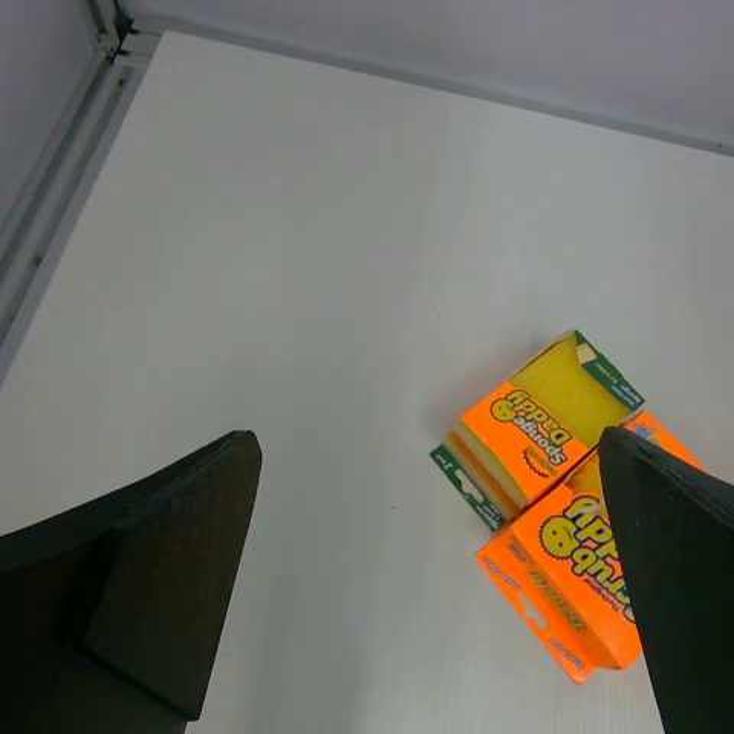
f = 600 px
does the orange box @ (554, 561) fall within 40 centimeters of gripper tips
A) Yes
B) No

A

